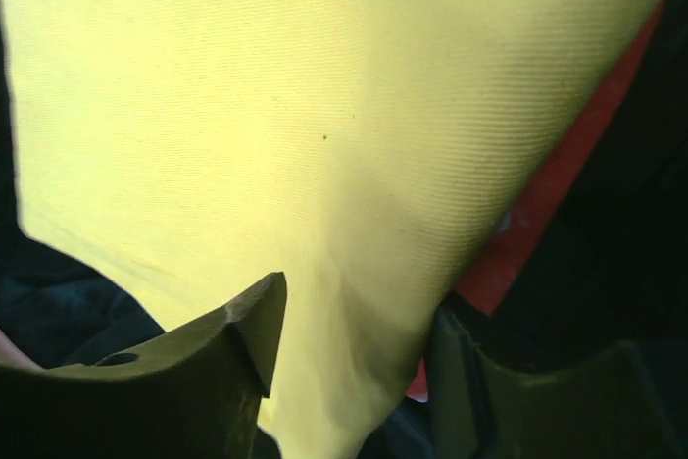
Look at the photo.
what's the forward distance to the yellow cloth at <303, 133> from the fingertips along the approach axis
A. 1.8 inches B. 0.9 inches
A
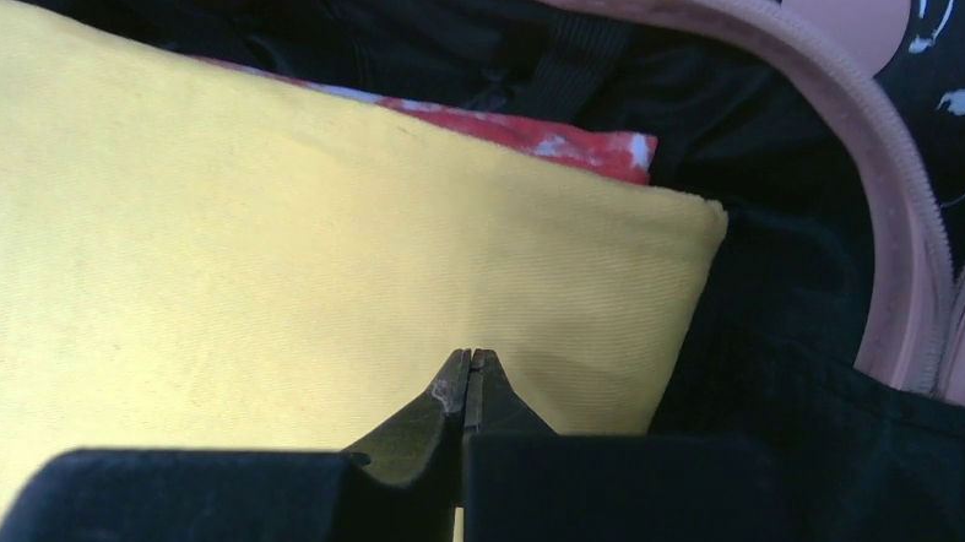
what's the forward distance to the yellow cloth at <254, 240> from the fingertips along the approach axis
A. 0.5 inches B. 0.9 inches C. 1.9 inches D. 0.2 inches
C
